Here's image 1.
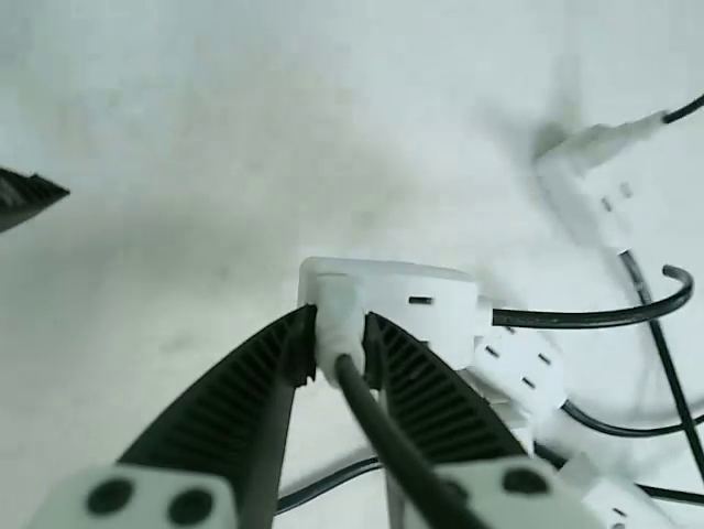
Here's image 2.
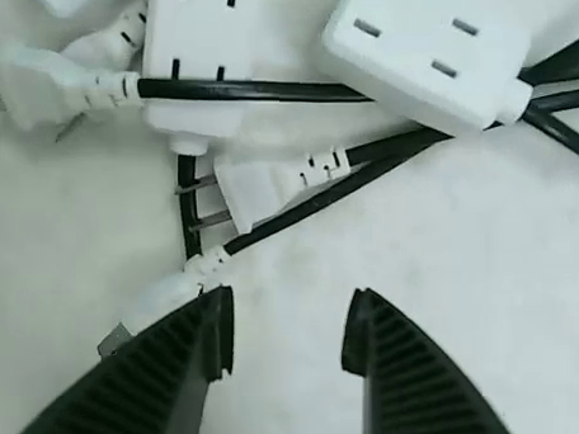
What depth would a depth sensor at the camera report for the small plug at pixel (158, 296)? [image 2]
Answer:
It's 196 mm away.
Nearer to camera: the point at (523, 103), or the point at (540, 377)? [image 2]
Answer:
It looks like the point at (523, 103) is nearer.
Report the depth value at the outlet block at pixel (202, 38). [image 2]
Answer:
It's roughly 154 mm from the lens.
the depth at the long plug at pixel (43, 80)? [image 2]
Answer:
It's about 156 mm away.
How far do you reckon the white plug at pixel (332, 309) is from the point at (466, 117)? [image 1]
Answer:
The distance is about 143 mm.
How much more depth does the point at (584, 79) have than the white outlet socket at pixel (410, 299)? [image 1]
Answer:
by 96 mm
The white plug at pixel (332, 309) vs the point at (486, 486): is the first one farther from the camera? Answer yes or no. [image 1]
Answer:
Yes
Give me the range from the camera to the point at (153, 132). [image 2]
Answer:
Around 184 mm.
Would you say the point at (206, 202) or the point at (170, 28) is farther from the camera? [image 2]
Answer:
The point at (206, 202), it's more distant.
